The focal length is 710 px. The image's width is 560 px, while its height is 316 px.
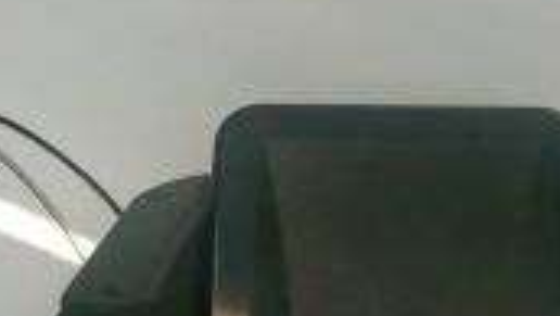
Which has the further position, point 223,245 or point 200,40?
point 200,40

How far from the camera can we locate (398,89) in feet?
0.449

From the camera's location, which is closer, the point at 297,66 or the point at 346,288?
the point at 346,288

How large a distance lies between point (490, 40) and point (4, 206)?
97mm

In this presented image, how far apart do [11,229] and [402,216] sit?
7.5 centimetres

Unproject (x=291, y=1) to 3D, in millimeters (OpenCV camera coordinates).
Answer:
(3, -32, 149)

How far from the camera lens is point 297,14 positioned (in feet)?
0.484

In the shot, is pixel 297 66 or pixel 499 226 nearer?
pixel 499 226

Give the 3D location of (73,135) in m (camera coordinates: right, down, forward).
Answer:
(-0.038, -0.004, 0.136)

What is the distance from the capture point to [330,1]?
0.488 feet

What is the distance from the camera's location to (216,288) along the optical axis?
0.275ft

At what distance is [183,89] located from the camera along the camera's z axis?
140 millimetres

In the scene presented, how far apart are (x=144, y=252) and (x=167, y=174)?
0.051m

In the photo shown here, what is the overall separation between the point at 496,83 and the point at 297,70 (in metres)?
0.039

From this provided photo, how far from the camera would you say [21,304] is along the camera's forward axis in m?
0.119

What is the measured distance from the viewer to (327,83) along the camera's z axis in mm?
139

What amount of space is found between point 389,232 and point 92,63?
0.083 metres

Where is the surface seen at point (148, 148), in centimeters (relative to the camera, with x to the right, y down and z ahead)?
(-2.4, -0.1, 13.3)

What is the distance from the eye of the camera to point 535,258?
8.1cm

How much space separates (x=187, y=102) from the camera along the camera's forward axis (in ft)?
0.454

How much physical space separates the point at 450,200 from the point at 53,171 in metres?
0.077
